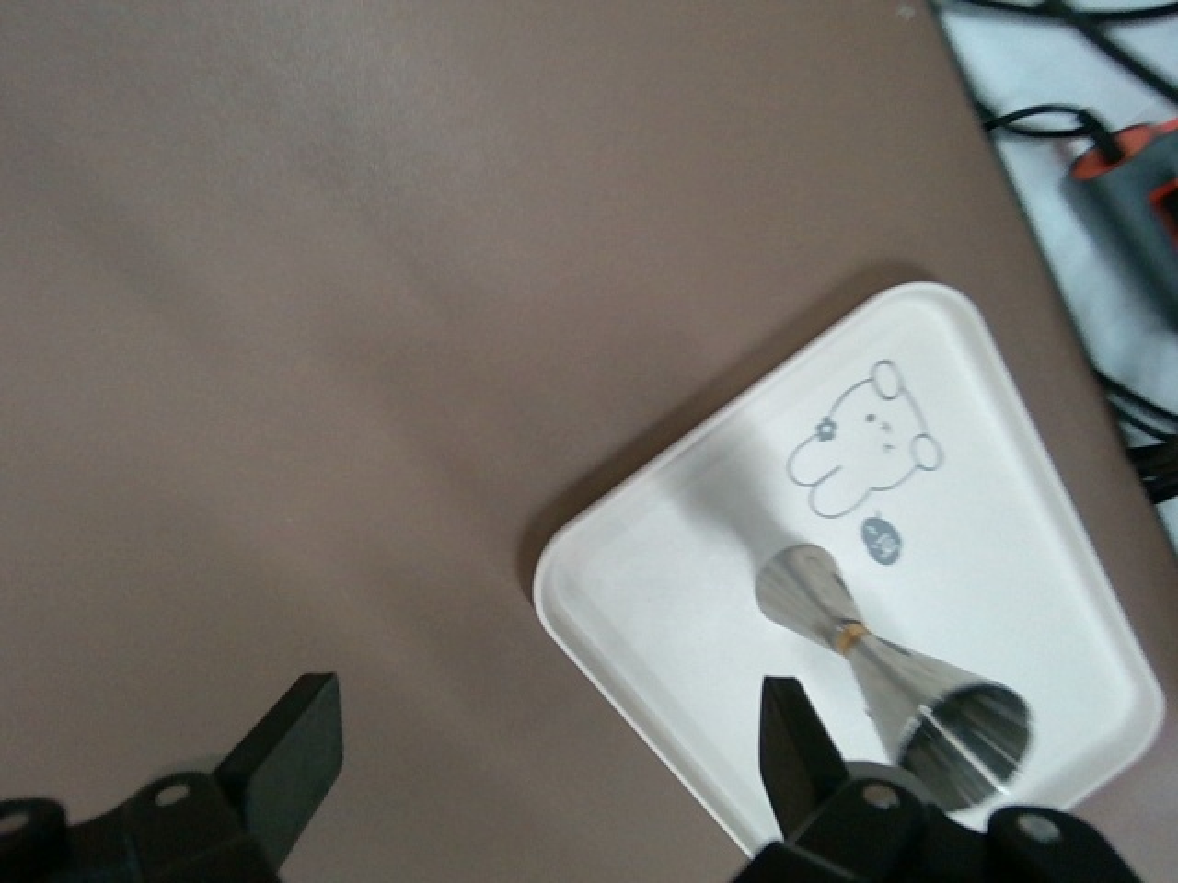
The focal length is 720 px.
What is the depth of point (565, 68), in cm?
25.4
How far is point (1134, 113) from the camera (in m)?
0.30
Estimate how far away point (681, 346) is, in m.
0.29
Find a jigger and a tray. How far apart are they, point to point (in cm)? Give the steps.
Jigger: pixel (886, 653), depth ≈ 25.2 cm
Tray: pixel (993, 479), depth ≈ 33.2 cm
Difference across the image ≈ 10.2 cm
Depth difference = 33.2 - 25.2 = 8.0 cm
Distance = sqrt(difference across the image^2 + depth difference^2) = sqrt(10.2^2 + 8.0^2) = 13.0 cm
